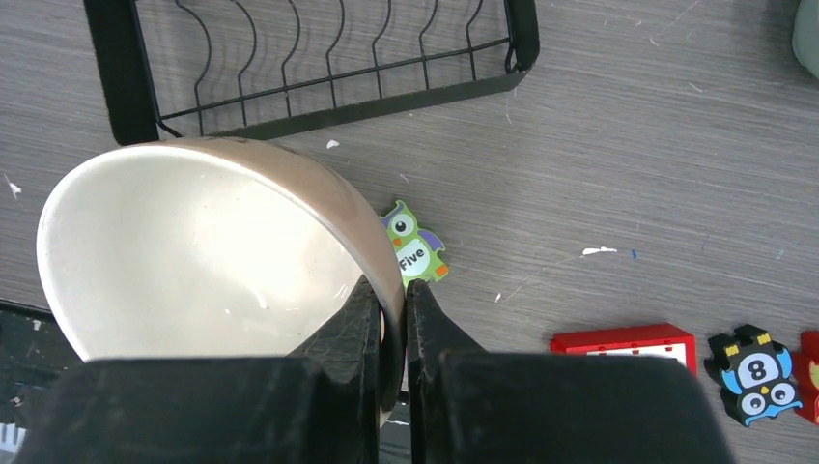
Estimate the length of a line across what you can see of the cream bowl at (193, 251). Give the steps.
Actual size ≈ 10.6 cm
Edges: (37, 252), (389, 243)
Apparent size = √((389 - 37)² + (252 - 243)²) = 352 px
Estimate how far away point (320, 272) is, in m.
0.168
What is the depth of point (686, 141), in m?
0.326
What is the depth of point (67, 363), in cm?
36.8
